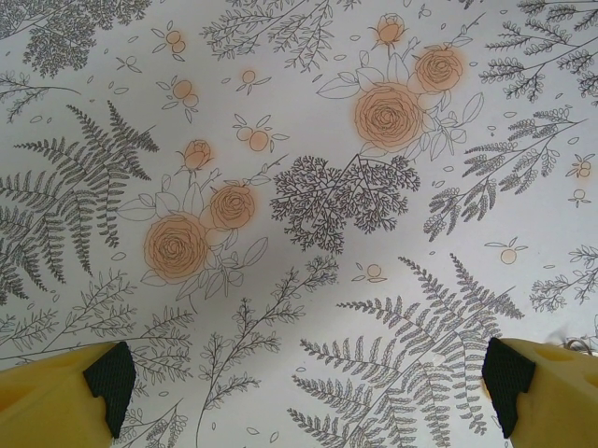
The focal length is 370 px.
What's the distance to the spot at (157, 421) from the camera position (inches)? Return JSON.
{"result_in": 8.1}
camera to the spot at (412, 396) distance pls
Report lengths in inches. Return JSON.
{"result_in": 7.6}
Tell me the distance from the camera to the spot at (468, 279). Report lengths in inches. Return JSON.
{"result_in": 7.8}
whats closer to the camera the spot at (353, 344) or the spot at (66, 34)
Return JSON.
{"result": "spot at (353, 344)"}
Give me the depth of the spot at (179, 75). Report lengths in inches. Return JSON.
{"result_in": 9.1}
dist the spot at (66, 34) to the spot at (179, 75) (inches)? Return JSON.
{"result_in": 3.5}
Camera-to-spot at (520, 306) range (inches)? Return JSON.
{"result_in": 7.6}
